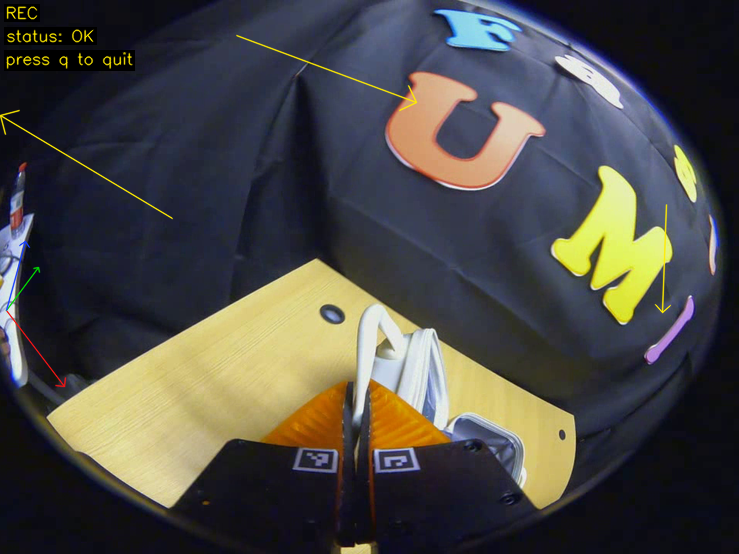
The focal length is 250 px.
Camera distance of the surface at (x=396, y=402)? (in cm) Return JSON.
{"answer_cm": 11.0}
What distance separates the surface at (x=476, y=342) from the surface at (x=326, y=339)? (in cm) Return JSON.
{"answer_cm": 39.3}
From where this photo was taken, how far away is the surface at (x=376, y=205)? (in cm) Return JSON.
{"answer_cm": 54.4}
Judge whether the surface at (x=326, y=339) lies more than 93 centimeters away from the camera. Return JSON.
{"answer": false}
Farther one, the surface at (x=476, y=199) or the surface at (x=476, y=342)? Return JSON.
{"answer": "surface at (x=476, y=342)"}
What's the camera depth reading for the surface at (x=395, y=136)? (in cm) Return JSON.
{"answer_cm": 46.9}
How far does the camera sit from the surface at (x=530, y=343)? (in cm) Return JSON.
{"answer_cm": 52.4}
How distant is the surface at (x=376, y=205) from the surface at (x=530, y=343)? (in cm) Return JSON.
{"answer_cm": 55.6}
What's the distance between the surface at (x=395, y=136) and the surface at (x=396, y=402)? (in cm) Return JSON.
{"answer_cm": 56.2}
